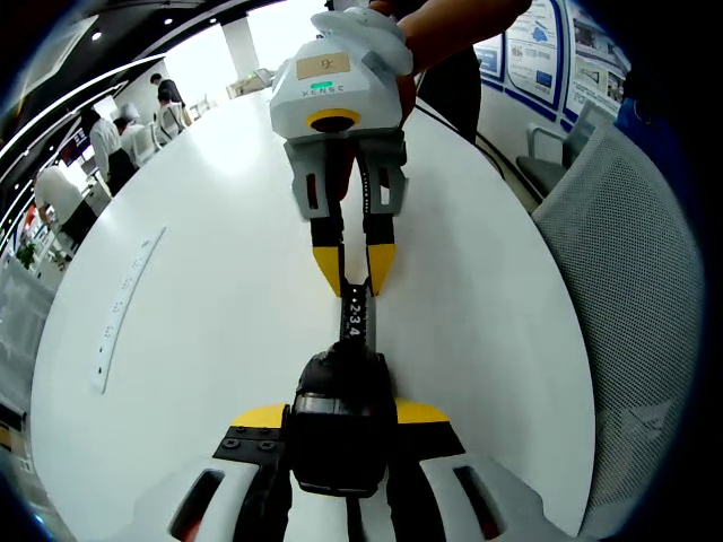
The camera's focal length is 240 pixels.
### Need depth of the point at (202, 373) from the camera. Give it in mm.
183 mm

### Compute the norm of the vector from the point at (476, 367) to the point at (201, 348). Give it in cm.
24.5 cm

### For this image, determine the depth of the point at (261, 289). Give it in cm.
22.5 cm

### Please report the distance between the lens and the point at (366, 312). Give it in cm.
19.5 cm

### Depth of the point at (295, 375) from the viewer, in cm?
17.6 cm

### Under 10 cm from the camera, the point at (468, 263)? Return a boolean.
false

